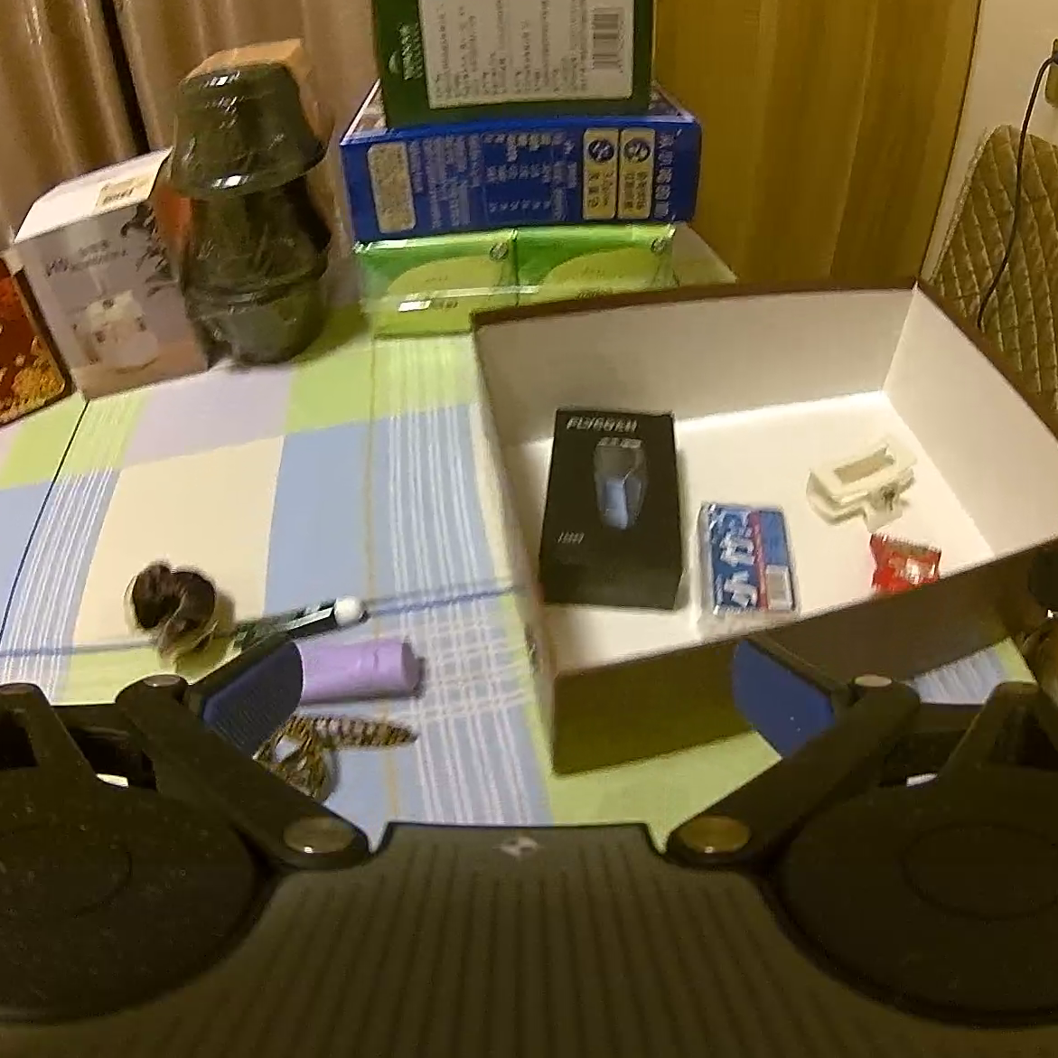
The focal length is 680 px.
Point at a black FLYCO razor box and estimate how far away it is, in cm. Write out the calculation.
Location: (613, 492)
Edges: (545, 504), (680, 512)
Apparent span = sqrt((680 - 545)^2 + (512 - 504)^2) = 135 px
Actual span ≈ 7.8 cm
Depth = focal length * actual span / apparent span = 680 * 7.8 / 135 = 39.3 cm
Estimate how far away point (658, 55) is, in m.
0.601
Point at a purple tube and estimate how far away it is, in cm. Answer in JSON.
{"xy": [383, 668], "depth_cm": 34.1}
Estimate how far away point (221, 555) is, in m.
0.425
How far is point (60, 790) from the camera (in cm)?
5.7
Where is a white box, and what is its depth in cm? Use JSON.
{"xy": [91, 248], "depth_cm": 44.7}
